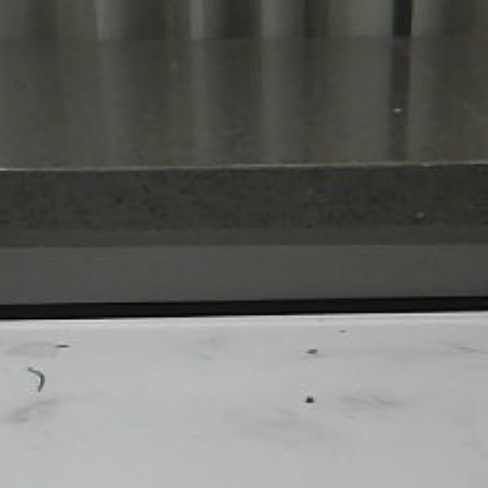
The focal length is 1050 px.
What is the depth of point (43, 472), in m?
0.48
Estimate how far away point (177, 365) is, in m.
0.60
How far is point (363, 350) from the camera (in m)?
0.61
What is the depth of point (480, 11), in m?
1.27
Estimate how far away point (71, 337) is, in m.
0.63
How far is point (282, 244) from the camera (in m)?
0.65
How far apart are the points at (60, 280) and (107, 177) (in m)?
0.08
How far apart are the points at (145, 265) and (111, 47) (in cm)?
64.7
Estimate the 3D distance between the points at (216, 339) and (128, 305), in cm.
7.3
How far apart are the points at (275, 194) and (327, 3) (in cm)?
72.5
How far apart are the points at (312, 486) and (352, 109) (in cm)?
87.2
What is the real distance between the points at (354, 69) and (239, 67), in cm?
15.1
